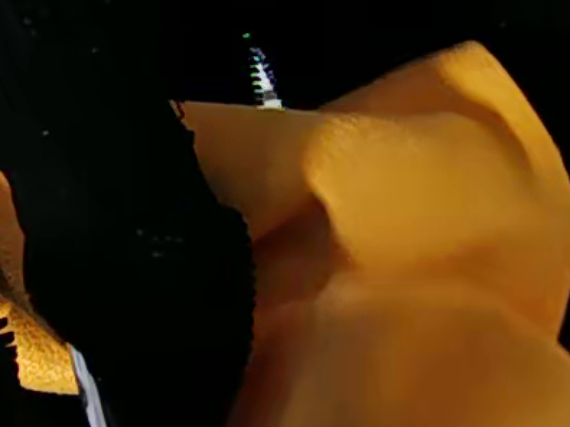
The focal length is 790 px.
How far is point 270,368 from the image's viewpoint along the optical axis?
0.083 meters

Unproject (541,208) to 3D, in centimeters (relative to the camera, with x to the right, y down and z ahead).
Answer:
(2.7, -0.1, 9.4)

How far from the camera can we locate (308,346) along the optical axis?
0.082 m

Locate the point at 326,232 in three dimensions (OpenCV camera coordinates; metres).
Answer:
(0.004, 0.002, 0.086)

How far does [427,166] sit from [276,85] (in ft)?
0.130

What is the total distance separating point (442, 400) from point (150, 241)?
3.2 centimetres

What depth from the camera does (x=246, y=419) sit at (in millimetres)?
84

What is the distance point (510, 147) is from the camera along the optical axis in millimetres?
96

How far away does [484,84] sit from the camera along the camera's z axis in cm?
9.9

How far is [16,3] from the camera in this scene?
0.214ft

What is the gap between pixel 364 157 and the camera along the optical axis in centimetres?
8.8

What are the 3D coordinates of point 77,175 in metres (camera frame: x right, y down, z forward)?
(-0.020, -0.004, 0.073)

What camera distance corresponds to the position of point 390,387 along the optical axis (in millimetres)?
82

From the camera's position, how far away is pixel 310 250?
0.086m
